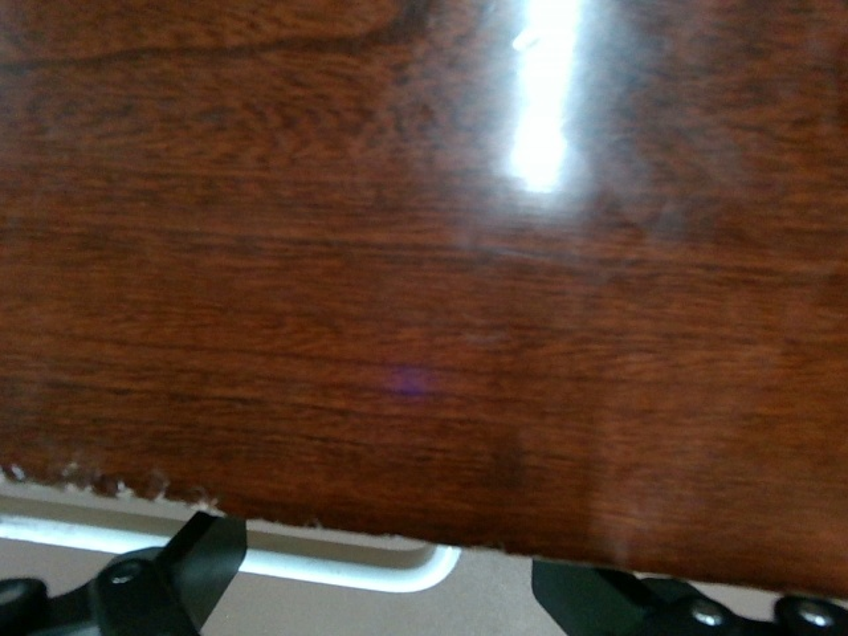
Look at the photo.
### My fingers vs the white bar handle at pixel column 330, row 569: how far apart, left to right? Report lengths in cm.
The TCP must translate sideways to align with the white bar handle at pixel column 330, row 569, by 1.9 cm to the left.

